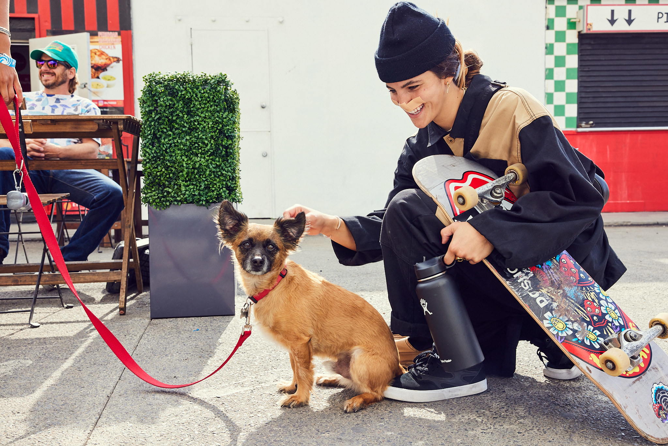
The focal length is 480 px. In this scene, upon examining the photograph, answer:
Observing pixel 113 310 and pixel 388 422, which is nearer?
pixel 388 422

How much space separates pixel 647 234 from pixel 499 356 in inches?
207

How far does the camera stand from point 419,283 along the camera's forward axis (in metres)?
1.65

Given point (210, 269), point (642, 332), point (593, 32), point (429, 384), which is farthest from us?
point (593, 32)

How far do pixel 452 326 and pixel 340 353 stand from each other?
1.76 feet

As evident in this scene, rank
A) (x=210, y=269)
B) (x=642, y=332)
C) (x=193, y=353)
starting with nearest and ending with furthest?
(x=642, y=332) → (x=193, y=353) → (x=210, y=269)

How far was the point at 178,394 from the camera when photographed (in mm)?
1946

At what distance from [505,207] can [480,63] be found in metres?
0.67

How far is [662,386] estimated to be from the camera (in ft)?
5.06

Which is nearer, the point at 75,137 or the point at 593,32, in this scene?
the point at 75,137

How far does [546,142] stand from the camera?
1642mm

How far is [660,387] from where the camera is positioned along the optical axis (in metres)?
1.54

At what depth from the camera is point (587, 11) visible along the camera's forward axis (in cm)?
739

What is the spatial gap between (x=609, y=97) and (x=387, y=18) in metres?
7.36

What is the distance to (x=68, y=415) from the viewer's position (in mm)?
1736

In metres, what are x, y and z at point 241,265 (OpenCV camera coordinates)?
(-0.42, 0.19, 2.16)

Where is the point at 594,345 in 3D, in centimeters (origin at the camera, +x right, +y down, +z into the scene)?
(85, 40, 156)

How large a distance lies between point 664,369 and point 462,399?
27.4 inches

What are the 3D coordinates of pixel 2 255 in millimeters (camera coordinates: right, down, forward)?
(-2434, 236, 3512)

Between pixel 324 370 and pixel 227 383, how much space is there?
520 mm

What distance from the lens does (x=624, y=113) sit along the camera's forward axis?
7801 millimetres

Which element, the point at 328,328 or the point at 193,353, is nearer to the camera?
the point at 328,328

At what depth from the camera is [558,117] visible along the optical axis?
25.1 ft
